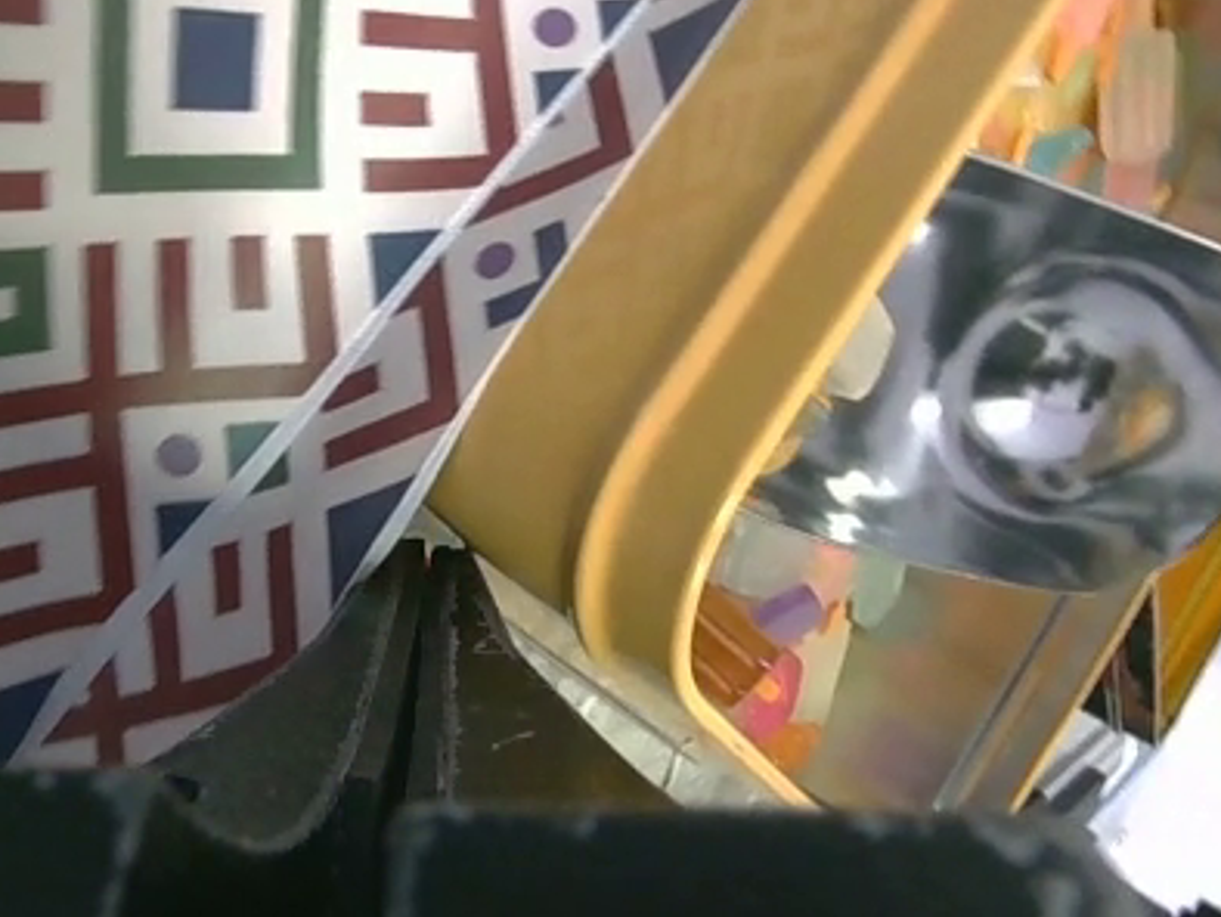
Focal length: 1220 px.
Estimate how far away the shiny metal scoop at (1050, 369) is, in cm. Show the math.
True span ~ 6.2 cm
Edges: (974, 574), (1112, 206)
Apparent span = sqrt((1112 - 974)**2 + (574 - 206)**2) = 393 px
Distance = focal length * true span / apparent span = 1220 * 6.2 / 393 = 19.2 cm
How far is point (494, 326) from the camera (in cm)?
13.2
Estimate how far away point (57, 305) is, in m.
0.113
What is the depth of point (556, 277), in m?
0.131
